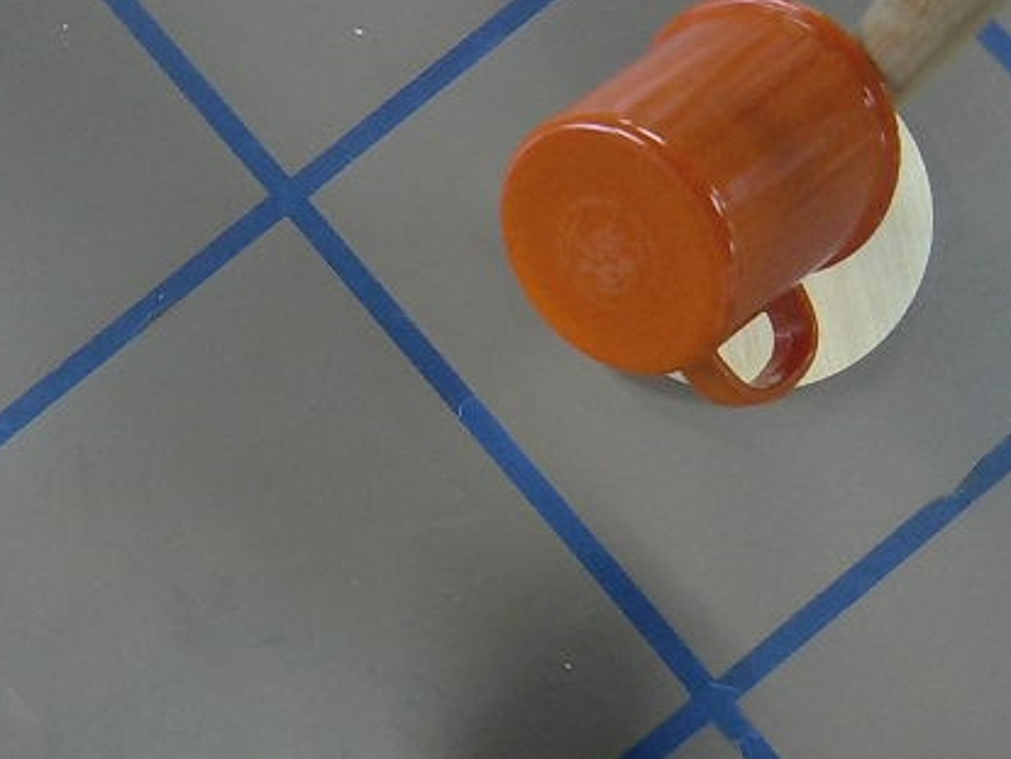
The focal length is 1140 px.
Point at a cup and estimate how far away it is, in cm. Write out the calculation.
Location: (675, 208)
Endpoints: (611, 365), (788, 1)
Size in pixels = sqrt((788 - 611)^2 + (365 - 1)^2) = 405 px
True size ≈ 9.4 cm
Depth = focal length * true size / size in pixels = 1140 * 9.4 / 405 = 26.5 cm
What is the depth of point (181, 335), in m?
0.42
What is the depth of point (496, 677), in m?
0.40
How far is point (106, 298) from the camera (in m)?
0.42
